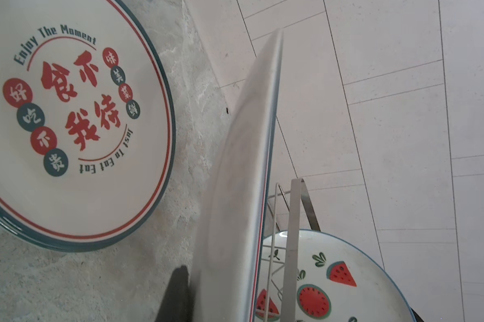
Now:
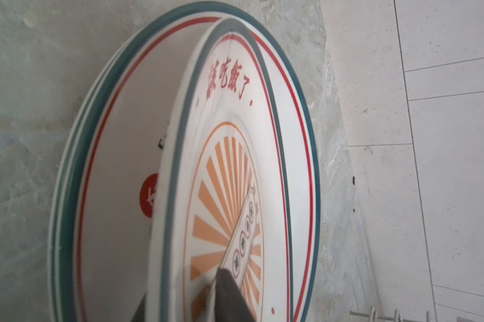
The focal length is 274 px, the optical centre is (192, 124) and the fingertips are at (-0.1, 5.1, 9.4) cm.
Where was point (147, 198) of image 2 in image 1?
[10, 94]
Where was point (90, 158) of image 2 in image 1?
out of view
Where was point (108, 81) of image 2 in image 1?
out of view
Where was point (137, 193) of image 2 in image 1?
[0, 90]
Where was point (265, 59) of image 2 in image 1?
[101, 2]
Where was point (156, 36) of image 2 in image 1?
out of view
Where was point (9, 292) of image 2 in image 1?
out of view
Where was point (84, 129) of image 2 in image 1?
out of view
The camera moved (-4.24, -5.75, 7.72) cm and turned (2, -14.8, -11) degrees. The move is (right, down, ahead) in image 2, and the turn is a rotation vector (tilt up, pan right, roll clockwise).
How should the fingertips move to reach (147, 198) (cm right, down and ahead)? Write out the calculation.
In image 1: (10, 94)
Lens distortion: small
Without the rotation = (10, 94) rotated by (-2, 14.8, 11) degrees = (106, 83)
Parallax in y = 83 − 198 = -115 px
Pixels from centre = 83 − 124 = -41 px
Depth = (focal length × move down − pixels from centre × move ahead) ÷ parallax = (274 × (-5.75) − (-41) × 7.72) ÷ (-115) = (-1575.5 − (-316.52)) ÷ (-115) = -1258.98 ÷ (-115) = 10.9 cm
Right of the camera ≈ -1.8 cm
Down from the camera ≈ 2.8 cm
From the fingertips = (right, down, depth) − fingertips = (-1.8, 2.8, 10.9) − (-0.1, 5.1, 9.4) = (-1.7, -2.3, 1.5) cm
If I closed now, would that point be between the fingertips? no
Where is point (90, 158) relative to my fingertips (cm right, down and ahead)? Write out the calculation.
In image 1: out of view, so can't triangulate
Estimated depth ≈ 8.5 cm
Right of the camera = (x − centre x) × depth ÷ focal length = (90 − 192) × 8.5 ÷ 274 = -3.2 cm
Down from the camera = (y − centre y) × depth ÷ focal length = (158 − 124) × 8.5 ÷ 274 = 1.1 cm
From the fingertips = (right, down, depth) − fingertips = (-3.2, 1.1, 8.5) − (-0.1, 5.1, 9.4) = (-3.1, -4.0, -0.9) cm
If I closed now, would that point be between the fingertips? no
